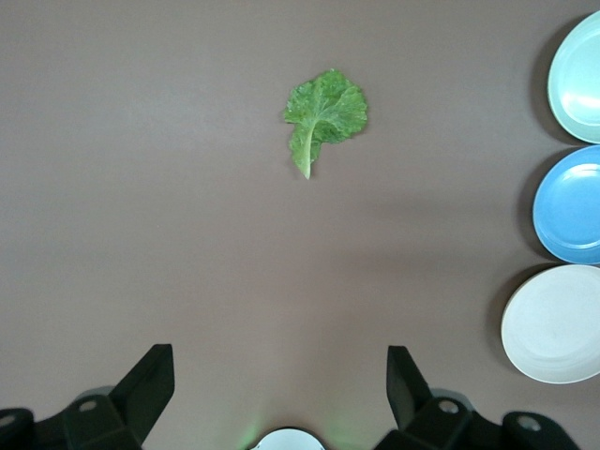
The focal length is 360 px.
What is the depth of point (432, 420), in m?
0.098
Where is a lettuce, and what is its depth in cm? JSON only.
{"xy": [325, 108], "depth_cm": 57.8}
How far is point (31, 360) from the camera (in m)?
0.701
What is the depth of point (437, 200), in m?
0.618
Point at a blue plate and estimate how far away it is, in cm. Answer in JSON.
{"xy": [567, 197], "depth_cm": 60.1}
